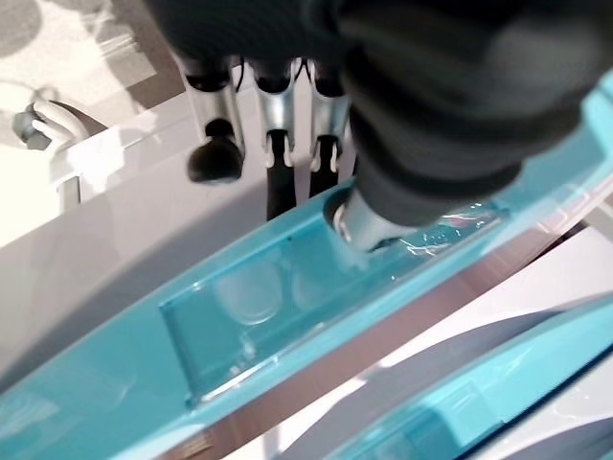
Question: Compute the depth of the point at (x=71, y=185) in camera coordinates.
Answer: I'd say 0.385 m.

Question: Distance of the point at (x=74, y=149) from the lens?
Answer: The depth is 0.430 m.

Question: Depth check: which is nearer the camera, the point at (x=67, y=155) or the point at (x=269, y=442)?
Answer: The point at (x=269, y=442) is nearer the lens.

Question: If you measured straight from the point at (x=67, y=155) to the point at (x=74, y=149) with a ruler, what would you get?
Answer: Around 0.014 m.

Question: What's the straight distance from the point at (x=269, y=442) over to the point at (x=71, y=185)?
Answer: Close to 0.403 m.

